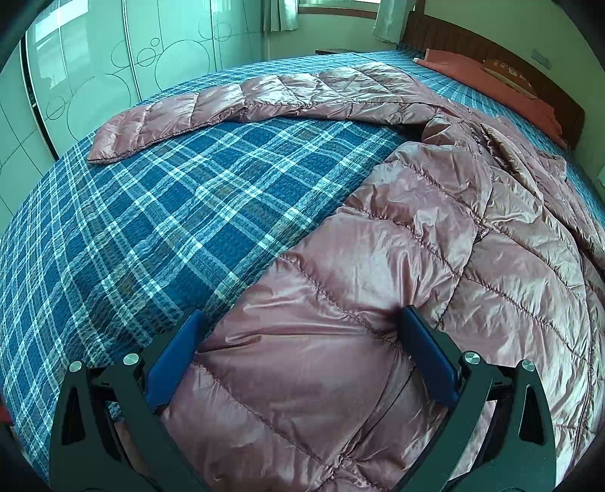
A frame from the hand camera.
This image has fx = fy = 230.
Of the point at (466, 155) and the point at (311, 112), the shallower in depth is the point at (466, 155).
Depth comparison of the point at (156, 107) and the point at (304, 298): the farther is the point at (156, 107).
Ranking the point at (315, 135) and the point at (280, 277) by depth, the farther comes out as the point at (315, 135).
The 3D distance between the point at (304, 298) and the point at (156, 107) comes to 269 millimeters.
